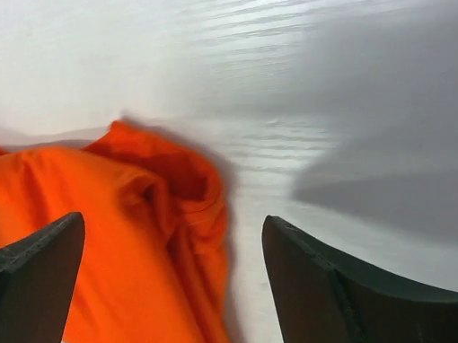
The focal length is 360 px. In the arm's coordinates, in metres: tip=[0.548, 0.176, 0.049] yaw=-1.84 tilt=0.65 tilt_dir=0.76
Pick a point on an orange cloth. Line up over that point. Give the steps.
Orange cloth: at (144, 318)
Where the gripper would land: (210, 187)
Error right in the picture ≈ -0.031 m
Error up in the picture ≈ -0.102 m
Picture right, in the arm's axes = (cos(yaw), sin(yaw)) = (cos(-1.84), sin(-1.84)) = (-0.266, -0.964)
Picture up, in the arm's axes = (-sin(yaw), cos(yaw)) = (0.964, -0.266)
Move = error right × picture right + error up × picture up = -0.031 × (-0.266, -0.964) + (-0.102) × (0.964, -0.266) = (-0.090, 0.057) m
Goal = tip + move = (0.548, 0.176) + (-0.090, 0.057) = (0.458, 0.233) m
Distance to move = √((-0.090)² + 0.057²) = 0.107 m
Lined up before the move (within 0.02 m)? 0.107 ≥ 0.02, so no
